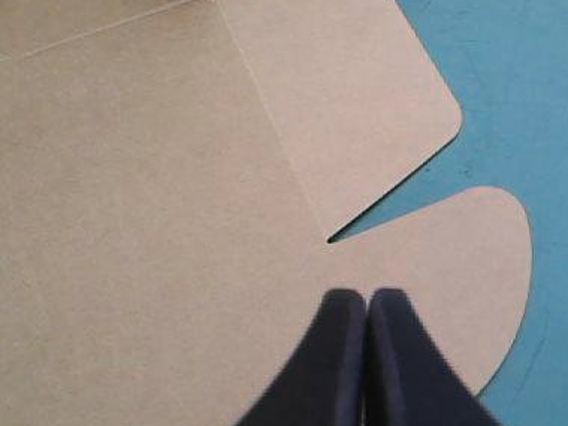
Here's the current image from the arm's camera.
Pixel (56, 66) vs pixel (259, 407): is the first one farther from the camera? Write 1 for yes and 0 for no. 1
Roughly how far is pixel (323, 44) from pixel (259, 407) in the actual scene, in mm? 353 millimeters.
What's the 3D distance pixel (399, 163) to pixel (378, 45), in mm? 79 millimeters.
Can you tell how far pixel (420, 60) is from the camera, in mm? 407 millimeters.
Estimate the distance that separates pixel (56, 66) and pixel (253, 111). (Unit: mm) 117 millimeters.
